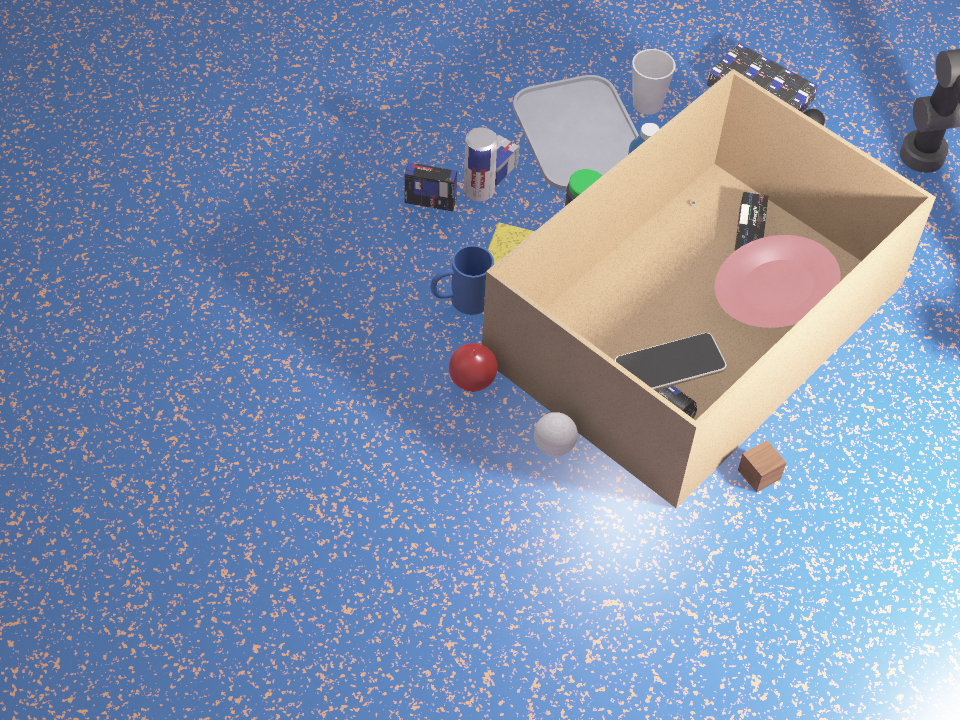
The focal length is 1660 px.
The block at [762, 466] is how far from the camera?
249 cm, roughly.
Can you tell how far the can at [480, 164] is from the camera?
About 276 cm from the camera.
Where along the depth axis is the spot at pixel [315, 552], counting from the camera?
That's 243 cm.
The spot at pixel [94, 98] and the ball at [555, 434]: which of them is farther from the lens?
That's the spot at pixel [94, 98].
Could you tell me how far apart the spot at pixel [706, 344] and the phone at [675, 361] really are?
Around 6 cm, point to point.
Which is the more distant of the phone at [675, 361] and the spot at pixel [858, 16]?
The spot at pixel [858, 16], by depth.
